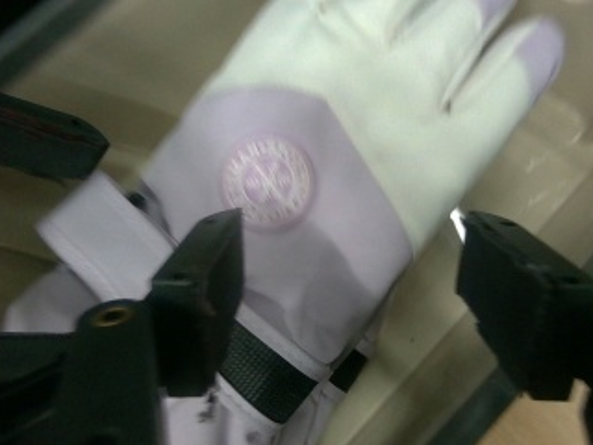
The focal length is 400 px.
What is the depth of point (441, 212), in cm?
12.8
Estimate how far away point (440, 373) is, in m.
0.164
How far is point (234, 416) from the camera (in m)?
0.112
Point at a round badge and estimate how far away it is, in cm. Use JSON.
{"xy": [267, 171], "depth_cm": 12.4}
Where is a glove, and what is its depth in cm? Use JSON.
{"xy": [353, 117], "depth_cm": 12.8}
